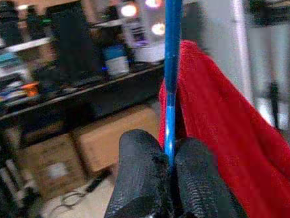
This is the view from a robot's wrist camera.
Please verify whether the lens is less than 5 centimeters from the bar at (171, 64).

No

